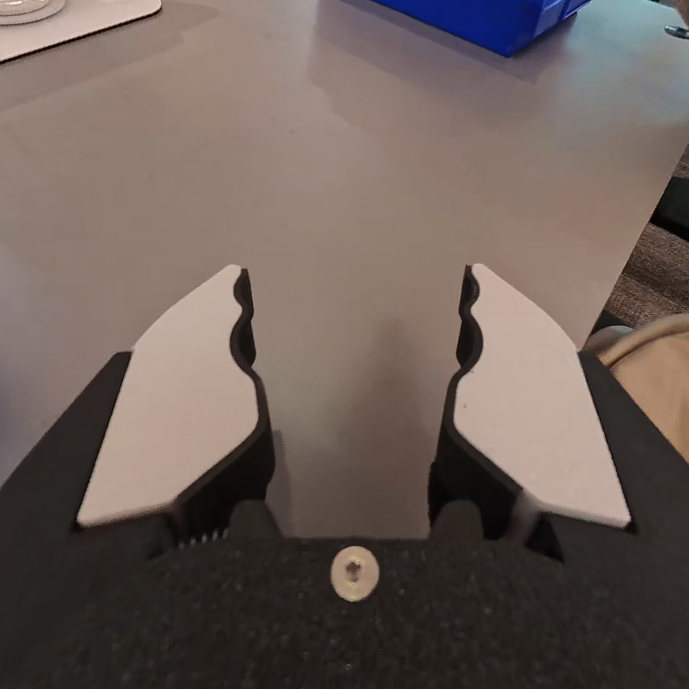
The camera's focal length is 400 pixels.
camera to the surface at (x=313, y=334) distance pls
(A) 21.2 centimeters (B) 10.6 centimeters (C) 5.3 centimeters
(A) 21.2 centimeters
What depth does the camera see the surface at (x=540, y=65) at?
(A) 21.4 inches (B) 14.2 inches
(B) 14.2 inches
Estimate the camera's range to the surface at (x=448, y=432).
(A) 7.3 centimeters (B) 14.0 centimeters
(A) 7.3 centimeters
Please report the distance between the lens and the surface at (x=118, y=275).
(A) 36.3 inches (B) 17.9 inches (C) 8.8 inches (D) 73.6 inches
(C) 8.8 inches
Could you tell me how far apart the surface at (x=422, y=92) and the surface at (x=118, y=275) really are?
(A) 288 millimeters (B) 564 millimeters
(A) 288 millimeters
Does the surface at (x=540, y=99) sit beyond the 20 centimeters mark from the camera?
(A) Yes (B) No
(A) Yes
